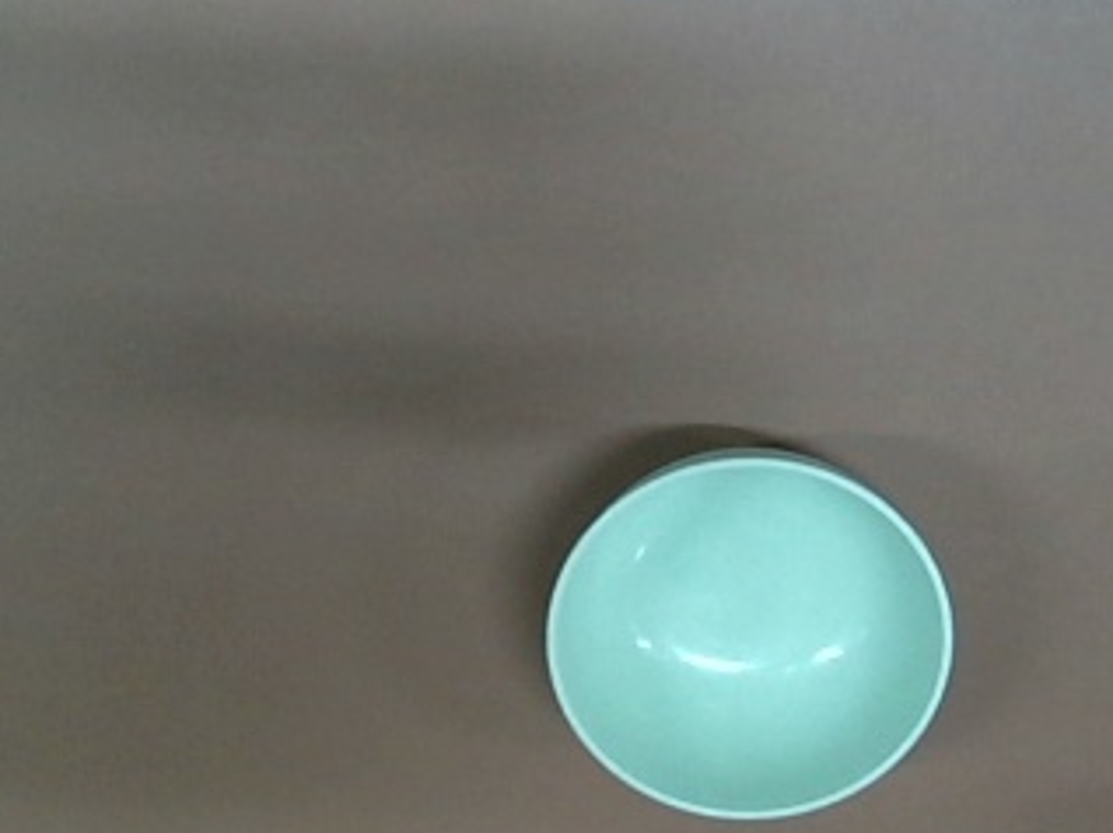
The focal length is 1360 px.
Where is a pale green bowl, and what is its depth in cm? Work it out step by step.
Location: (750, 614)
Edge pixels: (615, 504), (882, 772)
Size in pixels = sqrt((882 - 615)^2 + (772 - 504)^2) = 378 px
Real size ≈ 13.3 cm
Depth = focal length * real size / size in pixels = 1360 * 13.3 / 378 = 47.9 cm
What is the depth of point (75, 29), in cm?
44.4
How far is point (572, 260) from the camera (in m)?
0.47
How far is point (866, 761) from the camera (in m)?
0.48
